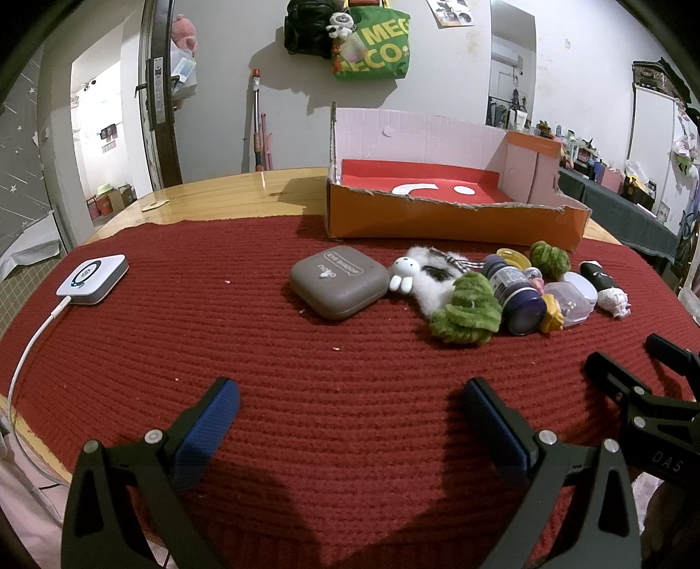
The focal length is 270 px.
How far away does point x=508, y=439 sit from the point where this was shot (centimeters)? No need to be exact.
7
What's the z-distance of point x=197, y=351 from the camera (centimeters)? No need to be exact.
13
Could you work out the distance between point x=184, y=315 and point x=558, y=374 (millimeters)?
224
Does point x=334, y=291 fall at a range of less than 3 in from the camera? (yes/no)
no
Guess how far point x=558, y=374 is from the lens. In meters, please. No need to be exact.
0.11
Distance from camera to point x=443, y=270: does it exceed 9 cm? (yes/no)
yes
